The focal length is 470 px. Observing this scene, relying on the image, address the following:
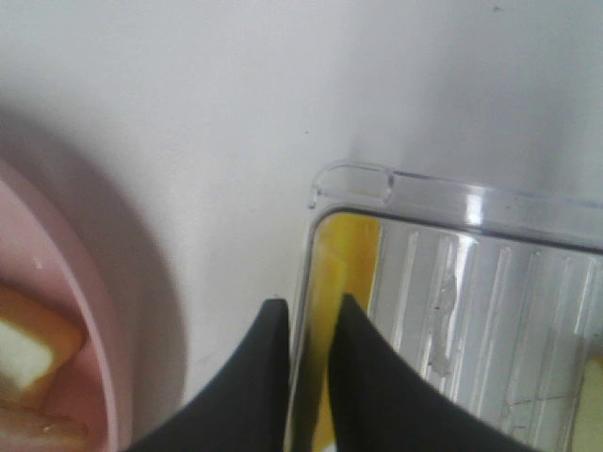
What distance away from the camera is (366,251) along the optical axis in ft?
0.566

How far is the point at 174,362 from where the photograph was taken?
18.4cm

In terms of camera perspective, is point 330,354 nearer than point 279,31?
Yes

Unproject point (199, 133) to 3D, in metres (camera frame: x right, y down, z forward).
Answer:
(-0.038, -0.028, 0.175)

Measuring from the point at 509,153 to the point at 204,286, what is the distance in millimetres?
123

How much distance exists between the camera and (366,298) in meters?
0.174

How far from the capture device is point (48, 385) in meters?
0.165

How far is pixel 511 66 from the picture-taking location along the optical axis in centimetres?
16.9

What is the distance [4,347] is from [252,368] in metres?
0.115

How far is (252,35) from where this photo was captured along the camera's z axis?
6.72 inches

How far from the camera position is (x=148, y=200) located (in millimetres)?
178

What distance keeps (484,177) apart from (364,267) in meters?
0.055

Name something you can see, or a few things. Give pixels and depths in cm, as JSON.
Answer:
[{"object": "yellow cheese square", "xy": [350, 249], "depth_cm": 17.3}]

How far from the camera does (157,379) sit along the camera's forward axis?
0.185 m

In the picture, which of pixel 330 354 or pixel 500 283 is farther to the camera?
pixel 500 283

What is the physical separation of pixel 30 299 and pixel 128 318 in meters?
0.034

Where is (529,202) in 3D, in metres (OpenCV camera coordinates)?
(0.083, -0.002, 0.173)
